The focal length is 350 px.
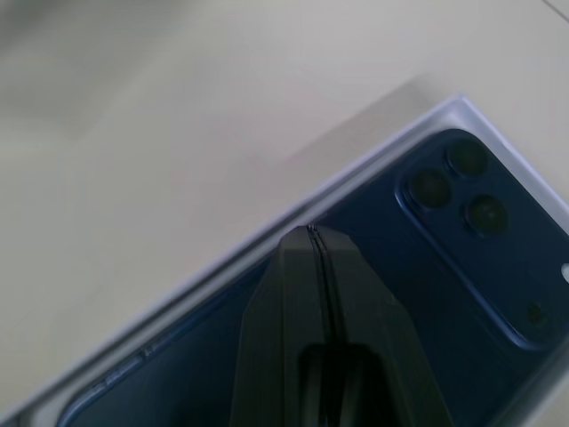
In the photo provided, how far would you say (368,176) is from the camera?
0.424 feet

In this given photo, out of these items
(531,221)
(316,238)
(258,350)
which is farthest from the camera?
(531,221)

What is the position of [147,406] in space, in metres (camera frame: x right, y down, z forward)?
(-0.032, 0.047, 0.084)

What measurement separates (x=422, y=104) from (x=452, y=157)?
0.035 metres

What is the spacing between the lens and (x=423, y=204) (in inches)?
4.51

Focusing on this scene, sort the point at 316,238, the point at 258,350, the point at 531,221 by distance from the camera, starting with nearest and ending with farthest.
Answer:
1. the point at 258,350
2. the point at 316,238
3. the point at 531,221

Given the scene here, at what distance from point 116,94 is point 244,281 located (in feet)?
0.276

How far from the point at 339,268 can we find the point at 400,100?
0.099m

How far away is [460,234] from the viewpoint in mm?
113

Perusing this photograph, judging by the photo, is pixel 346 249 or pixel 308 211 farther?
pixel 308 211

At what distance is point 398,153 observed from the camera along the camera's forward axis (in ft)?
0.441

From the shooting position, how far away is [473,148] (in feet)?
0.403

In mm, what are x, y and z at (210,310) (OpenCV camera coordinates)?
(-19, 26, 94)

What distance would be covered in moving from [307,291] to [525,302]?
3.34 inches

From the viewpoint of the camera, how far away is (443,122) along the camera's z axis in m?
0.142

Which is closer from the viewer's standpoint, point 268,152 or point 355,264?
point 355,264

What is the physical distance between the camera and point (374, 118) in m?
0.139

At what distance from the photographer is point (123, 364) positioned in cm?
8.8

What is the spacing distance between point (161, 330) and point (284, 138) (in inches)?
3.07

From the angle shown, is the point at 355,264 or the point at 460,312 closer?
the point at 355,264

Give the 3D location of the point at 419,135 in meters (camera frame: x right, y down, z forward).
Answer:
(0.055, -0.031, 0.139)

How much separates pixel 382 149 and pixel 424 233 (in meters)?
0.039

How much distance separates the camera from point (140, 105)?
0.417 feet
